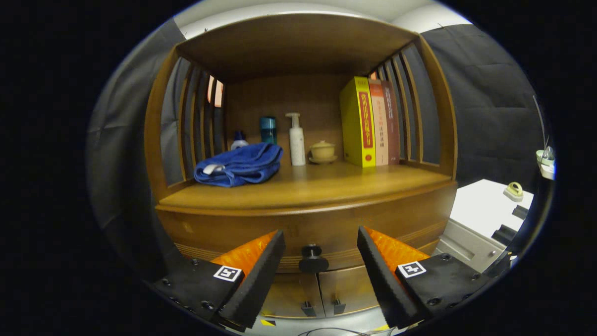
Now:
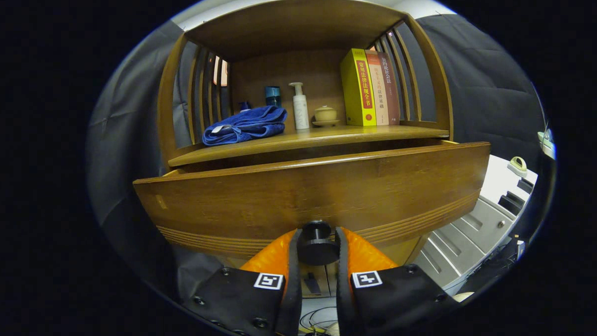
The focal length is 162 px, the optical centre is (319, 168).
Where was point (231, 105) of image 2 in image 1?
[224, 131]
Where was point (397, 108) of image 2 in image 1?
[398, 146]
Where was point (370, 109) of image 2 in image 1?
[370, 149]
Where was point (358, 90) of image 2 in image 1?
[359, 126]
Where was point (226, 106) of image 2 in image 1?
[219, 132]
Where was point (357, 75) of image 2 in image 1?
[359, 109]
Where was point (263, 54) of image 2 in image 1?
[260, 77]
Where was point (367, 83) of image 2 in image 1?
[369, 119]
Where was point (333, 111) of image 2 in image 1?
[330, 148]
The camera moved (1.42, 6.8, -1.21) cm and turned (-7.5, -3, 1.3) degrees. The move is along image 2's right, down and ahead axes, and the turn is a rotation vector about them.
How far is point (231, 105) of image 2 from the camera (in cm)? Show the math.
Same point in image 1: (224, 131)
Lens distortion: too large to triangulate
Estimated depth: about 49.6 cm
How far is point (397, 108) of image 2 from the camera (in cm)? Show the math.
Same point in image 1: (398, 146)
Lens distortion: too large to triangulate
Estimated depth: about 40.6 cm
